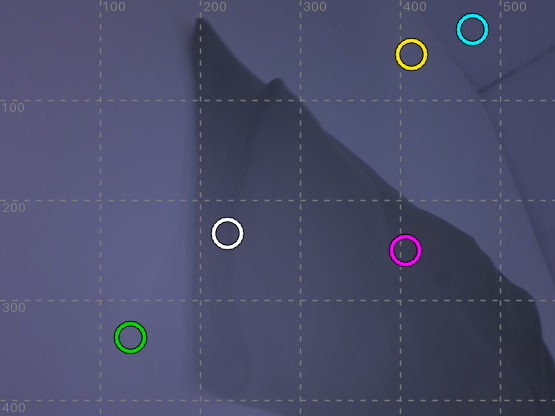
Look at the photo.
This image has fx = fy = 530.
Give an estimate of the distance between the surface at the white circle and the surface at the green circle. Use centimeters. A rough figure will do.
8 cm.
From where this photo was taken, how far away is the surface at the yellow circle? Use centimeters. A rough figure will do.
80 cm.
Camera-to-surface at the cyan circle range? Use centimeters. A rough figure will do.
106 cm.
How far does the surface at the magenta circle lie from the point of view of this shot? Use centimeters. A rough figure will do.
42 cm.
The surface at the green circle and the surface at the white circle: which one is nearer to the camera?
The surface at the green circle.
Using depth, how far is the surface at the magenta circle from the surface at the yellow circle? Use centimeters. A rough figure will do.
47 cm.
